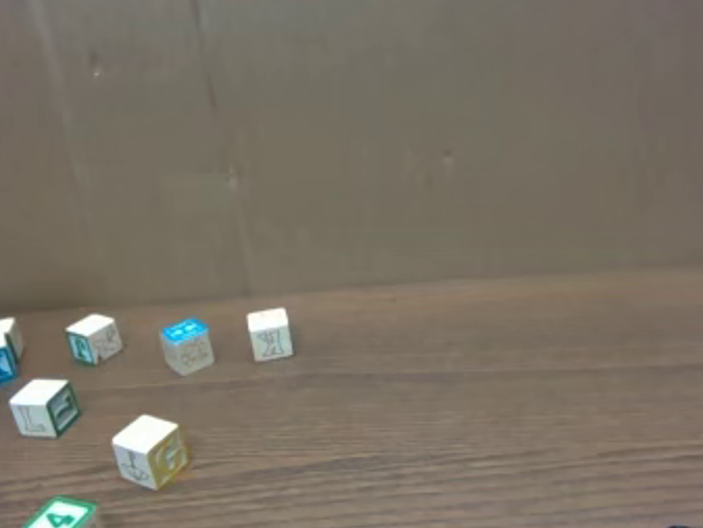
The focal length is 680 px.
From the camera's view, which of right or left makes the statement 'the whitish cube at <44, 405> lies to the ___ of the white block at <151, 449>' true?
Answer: left
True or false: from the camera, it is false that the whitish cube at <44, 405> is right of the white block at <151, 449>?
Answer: true
